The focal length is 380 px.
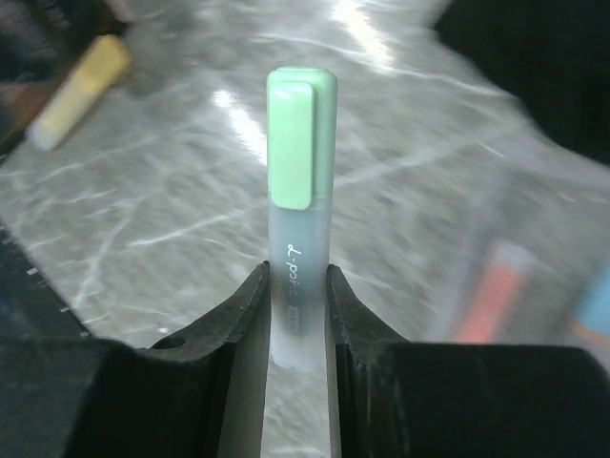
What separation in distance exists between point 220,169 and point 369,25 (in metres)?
0.15

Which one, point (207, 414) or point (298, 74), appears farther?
point (298, 74)

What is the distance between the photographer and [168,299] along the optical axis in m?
0.33

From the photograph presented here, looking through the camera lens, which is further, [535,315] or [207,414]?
[535,315]

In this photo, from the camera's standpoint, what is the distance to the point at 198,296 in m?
0.32

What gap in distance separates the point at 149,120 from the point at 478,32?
0.792ft

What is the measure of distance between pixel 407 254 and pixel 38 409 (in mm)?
254

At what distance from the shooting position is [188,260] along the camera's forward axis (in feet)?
1.04

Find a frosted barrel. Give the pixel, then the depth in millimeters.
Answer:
[300,172], 118 millimeters

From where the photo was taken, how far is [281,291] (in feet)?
0.45

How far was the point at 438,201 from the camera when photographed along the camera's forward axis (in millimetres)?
254

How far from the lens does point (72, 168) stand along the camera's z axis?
32.5 centimetres

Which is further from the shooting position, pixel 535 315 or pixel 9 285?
pixel 9 285

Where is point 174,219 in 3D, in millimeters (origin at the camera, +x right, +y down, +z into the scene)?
(-114, -6, 310)

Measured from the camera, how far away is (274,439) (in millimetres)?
337

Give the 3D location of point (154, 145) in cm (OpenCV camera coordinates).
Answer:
(-12.6, -6.5, 29.9)

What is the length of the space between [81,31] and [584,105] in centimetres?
34.1

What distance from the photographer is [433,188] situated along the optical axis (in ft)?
0.83
